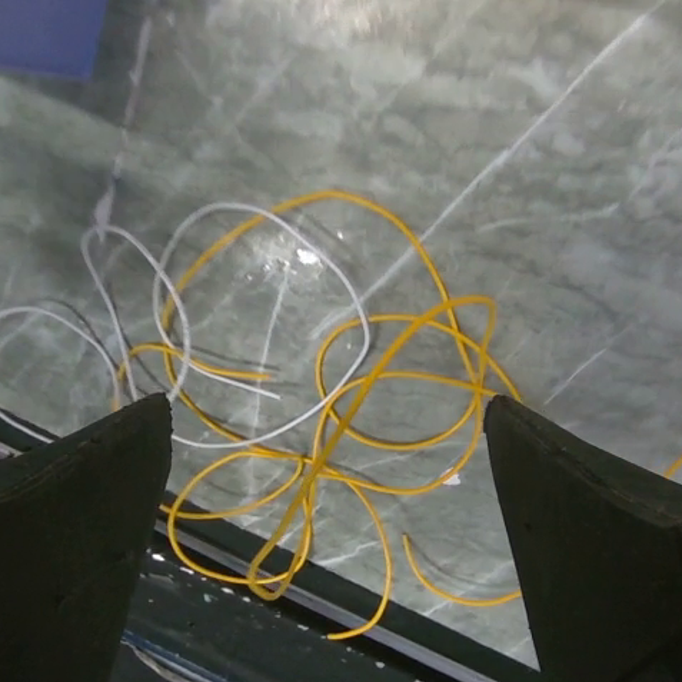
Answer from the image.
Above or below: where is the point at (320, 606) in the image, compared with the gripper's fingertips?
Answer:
Below.
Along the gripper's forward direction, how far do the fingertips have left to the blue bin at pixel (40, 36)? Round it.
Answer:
11 centimetres.
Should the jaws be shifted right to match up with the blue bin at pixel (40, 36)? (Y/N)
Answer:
N.
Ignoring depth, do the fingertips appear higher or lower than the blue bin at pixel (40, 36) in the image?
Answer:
Lower.
